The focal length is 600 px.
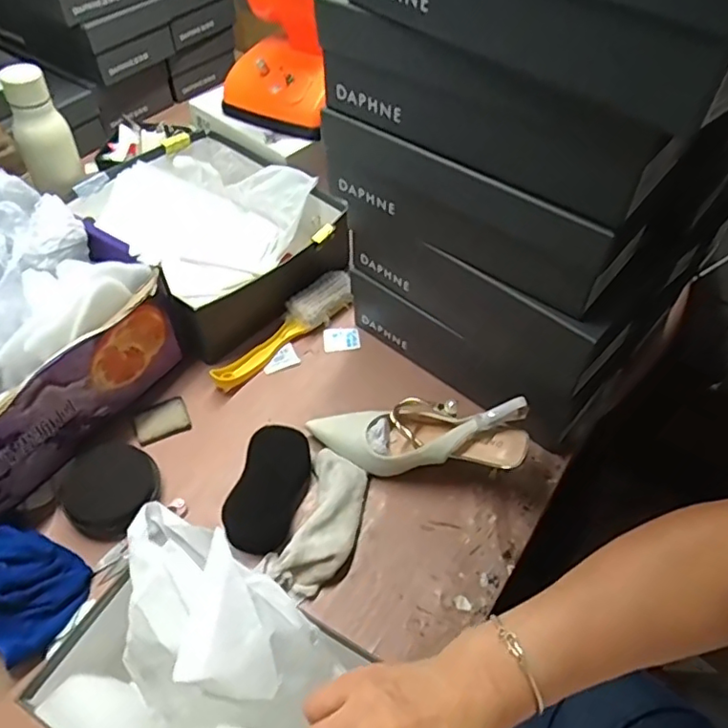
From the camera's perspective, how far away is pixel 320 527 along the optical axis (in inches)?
23.08

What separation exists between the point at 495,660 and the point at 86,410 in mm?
481

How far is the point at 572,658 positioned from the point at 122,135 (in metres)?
0.953

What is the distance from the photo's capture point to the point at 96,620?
19.27 inches

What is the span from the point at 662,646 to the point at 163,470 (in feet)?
1.621

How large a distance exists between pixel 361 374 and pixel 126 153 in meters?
0.536

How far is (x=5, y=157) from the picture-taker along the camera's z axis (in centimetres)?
81.5

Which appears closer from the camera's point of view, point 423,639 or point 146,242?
point 423,639

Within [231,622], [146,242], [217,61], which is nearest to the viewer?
[231,622]

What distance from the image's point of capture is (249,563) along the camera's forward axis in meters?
0.593

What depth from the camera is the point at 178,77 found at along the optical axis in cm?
108.8

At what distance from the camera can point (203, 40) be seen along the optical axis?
108.6 cm

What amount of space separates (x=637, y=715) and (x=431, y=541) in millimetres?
223

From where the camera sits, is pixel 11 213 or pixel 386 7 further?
pixel 11 213

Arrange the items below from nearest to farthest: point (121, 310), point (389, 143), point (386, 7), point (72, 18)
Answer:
point (386, 7) < point (389, 143) < point (121, 310) < point (72, 18)

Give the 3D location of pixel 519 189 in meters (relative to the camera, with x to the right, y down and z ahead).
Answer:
(0.123, -0.139, 0.477)

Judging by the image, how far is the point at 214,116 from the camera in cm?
88.8

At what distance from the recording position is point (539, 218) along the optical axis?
47.6cm

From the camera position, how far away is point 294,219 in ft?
2.648

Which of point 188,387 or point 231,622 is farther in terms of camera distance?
point 188,387

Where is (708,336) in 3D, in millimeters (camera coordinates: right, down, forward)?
(549, -43, 957)

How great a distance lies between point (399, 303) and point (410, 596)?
1.020 feet

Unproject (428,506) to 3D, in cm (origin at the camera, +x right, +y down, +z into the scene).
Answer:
(6.7, 14.8, 62.1)
